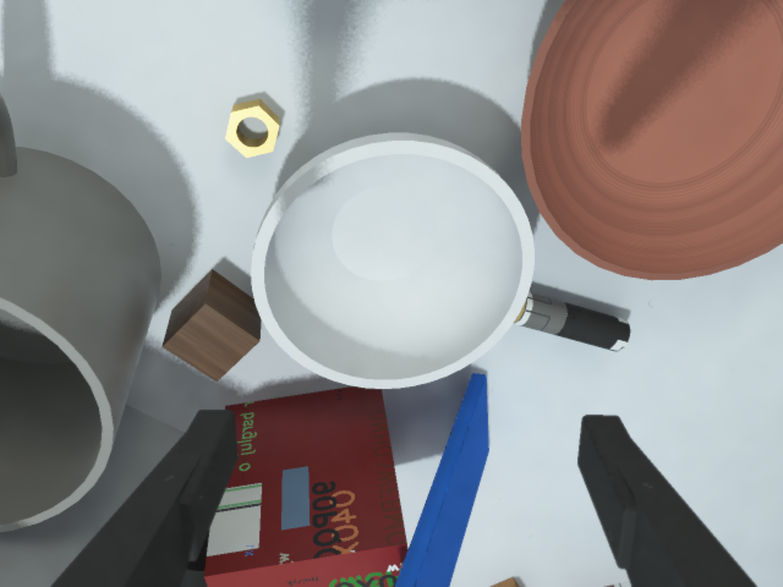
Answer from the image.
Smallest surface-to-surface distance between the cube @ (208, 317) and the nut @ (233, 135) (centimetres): 5.0
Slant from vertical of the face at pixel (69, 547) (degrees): 0
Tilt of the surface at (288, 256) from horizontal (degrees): 46
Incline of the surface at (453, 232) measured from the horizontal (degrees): 28
